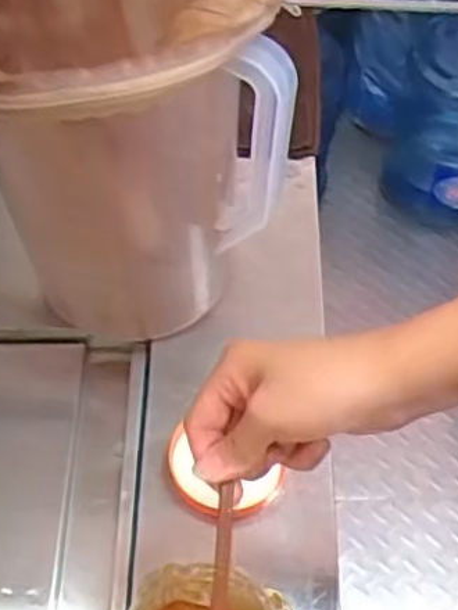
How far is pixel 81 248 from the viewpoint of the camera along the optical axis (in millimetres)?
560

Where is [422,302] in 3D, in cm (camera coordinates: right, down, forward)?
(38.7, -0.4, 163.5)

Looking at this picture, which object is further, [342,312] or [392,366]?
[342,312]

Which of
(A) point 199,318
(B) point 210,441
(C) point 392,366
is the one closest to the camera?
(C) point 392,366

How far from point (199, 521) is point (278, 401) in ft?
0.76

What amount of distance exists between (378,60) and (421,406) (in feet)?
4.36

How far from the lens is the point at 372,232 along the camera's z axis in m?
1.74

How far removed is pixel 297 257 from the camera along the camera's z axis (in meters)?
0.73

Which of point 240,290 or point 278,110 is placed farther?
point 240,290

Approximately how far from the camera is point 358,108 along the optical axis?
5.643 feet

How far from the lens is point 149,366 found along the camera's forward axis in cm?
65.2

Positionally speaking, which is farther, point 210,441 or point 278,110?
point 278,110

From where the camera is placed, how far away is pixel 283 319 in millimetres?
693

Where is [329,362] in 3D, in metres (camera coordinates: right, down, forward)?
(0.048, 0.028, 0.391)

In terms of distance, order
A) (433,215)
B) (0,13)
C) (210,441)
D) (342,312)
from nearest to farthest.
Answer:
(210,441), (0,13), (342,312), (433,215)

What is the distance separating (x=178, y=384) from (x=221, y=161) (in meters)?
0.18

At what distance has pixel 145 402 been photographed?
634mm

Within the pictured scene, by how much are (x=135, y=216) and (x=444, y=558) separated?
1.02 metres

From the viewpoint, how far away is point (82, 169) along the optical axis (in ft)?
1.65

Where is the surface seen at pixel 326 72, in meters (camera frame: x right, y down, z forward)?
(0.187, -0.443, 1.585)

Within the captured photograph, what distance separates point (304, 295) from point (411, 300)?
958 mm

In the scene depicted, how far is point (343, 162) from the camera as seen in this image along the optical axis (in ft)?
5.78

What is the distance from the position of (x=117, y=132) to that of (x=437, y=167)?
1.24 metres
